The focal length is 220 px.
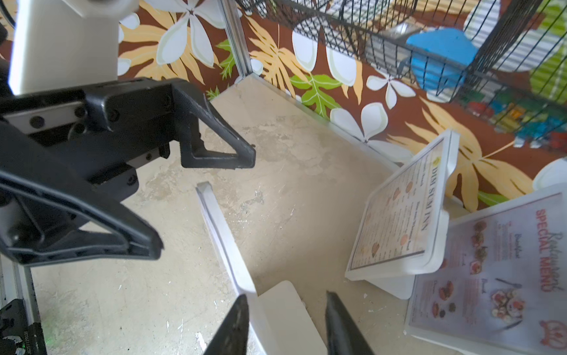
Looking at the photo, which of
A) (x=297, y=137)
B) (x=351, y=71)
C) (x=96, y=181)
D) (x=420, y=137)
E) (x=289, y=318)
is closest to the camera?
(x=96, y=181)

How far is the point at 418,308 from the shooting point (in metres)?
0.33

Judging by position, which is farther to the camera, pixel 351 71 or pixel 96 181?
pixel 351 71

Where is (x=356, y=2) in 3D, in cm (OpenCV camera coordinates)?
(11.8, -26.4, 35.9)

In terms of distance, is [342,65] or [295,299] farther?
[342,65]

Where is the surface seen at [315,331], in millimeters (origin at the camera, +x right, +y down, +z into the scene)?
(53, 234, 359)

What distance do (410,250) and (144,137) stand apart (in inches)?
10.62

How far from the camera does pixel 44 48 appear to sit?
0.11 meters

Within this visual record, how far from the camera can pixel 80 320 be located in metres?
0.42

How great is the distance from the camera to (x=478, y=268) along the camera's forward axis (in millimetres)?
268

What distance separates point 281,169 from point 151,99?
0.38 metres

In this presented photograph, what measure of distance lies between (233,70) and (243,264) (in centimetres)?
74.5

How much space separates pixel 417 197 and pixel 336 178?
0.23 metres

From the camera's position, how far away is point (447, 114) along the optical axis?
14.31 inches

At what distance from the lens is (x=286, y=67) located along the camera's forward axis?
0.62 meters

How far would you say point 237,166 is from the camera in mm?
178

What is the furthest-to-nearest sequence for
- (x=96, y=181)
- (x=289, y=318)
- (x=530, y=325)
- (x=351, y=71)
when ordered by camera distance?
1. (x=351, y=71)
2. (x=289, y=318)
3. (x=530, y=325)
4. (x=96, y=181)

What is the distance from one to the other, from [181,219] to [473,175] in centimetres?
58.5

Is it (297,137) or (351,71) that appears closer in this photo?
(351,71)

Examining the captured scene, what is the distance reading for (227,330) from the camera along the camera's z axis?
72mm

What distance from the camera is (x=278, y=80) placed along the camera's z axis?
689mm

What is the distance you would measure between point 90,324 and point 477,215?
0.67 m

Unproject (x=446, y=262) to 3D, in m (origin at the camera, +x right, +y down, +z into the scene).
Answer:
(0.240, 0.116, 0.321)
